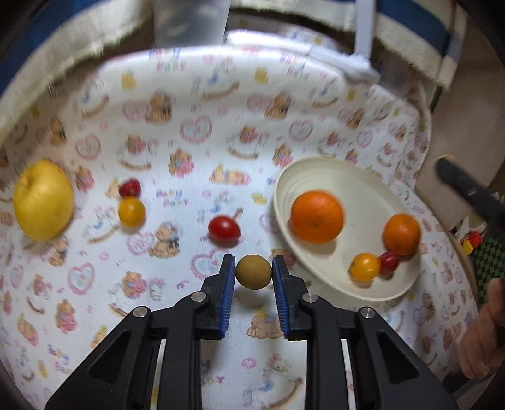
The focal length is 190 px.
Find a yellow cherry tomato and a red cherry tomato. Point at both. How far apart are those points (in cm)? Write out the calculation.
Yellow cherry tomato: at (132, 209), depth ≈ 15.3 cm
Red cherry tomato: at (223, 228), depth ≈ 16.3 cm
Offset in the image plane ≈ 8.7 cm
Depth offset = 16.3 − 15.3 = 1.0 cm
Straight-line distance = √(offset in the image plane² + depth offset²) = √(8.7² + 1.0²) = 8.8 cm
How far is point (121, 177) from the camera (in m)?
0.191
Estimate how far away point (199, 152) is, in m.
0.215
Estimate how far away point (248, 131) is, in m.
0.215
